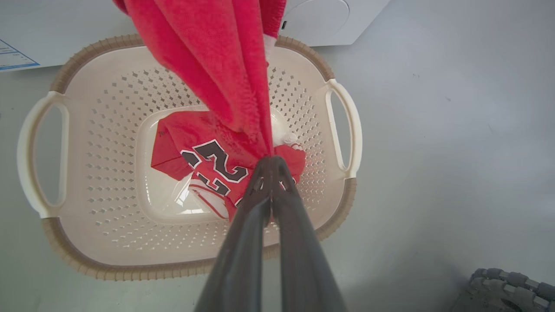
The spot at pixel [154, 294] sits 321 mm from the camera.
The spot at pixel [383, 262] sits 382 mm from the camera.
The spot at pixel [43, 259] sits 305 mm from the camera.
